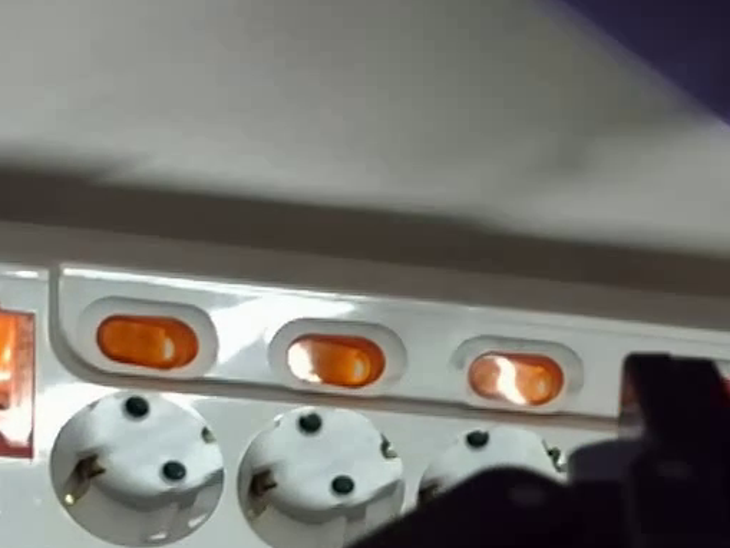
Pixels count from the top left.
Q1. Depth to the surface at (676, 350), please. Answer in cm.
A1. around 24.1 centimetres

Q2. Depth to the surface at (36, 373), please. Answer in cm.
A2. around 24.4 centimetres

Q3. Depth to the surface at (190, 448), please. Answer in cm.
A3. around 26.6 centimetres

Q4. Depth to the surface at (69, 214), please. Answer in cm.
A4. around 27.5 centimetres

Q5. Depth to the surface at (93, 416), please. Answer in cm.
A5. around 26.0 centimetres

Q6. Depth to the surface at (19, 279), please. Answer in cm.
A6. around 23.8 centimetres

